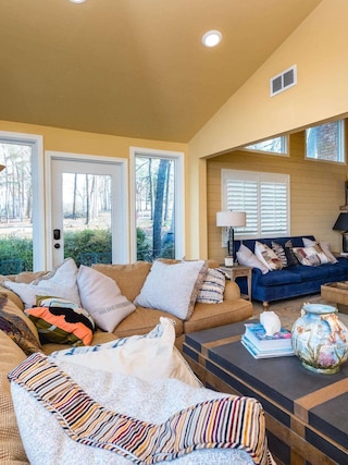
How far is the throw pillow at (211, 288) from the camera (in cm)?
298.6
